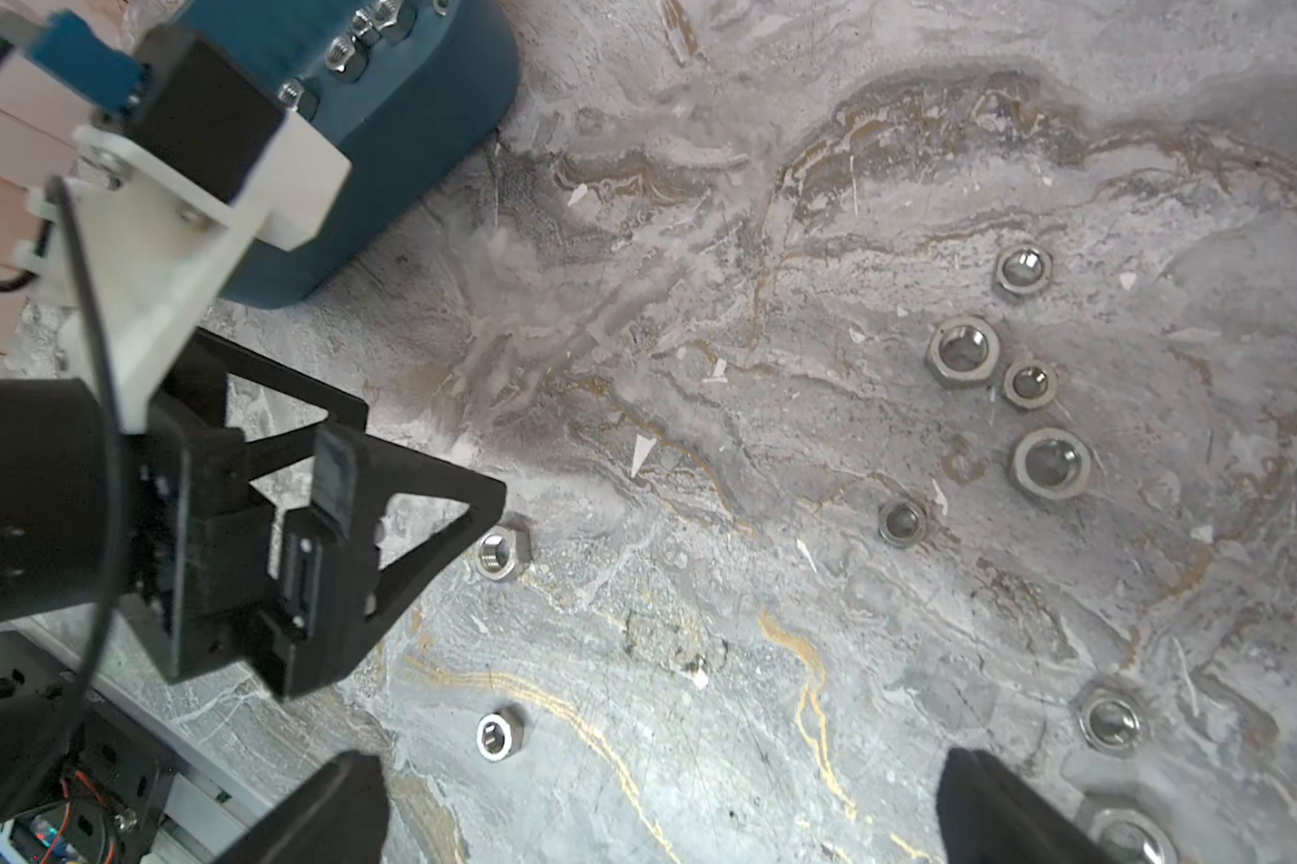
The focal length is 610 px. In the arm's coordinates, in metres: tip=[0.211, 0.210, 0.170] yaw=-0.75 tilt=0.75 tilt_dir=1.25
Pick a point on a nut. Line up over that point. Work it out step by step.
Nut: pixel (965, 342)
Spot straight below the gripper: (814, 656)
Gap right in the image ~ 0.063 m
Gap up in the image ~ 0.115 m
Image right, in the arm's axes = (cos(yaw), sin(yaw)) = (cos(-0.75), sin(-0.75)) = (0.732, -0.682)
Image up, in the arm's axes = (-sin(yaw), cos(yaw)) = (0.682, 0.732)
Move = gap right * image right + gap up * image up = 0.063 * (0.732, -0.682) + 0.115 * (0.682, 0.732) = (0.125, 0.041) m
Goal = tip + move = (0.211, 0.210) + (0.125, 0.041) = (0.336, 0.251) m
Length of the move = sqrt(0.125**2 + 0.041**2) = 0.132 m
Lined up already (within 0.02 m)? 0.132 >= 0.02, so no
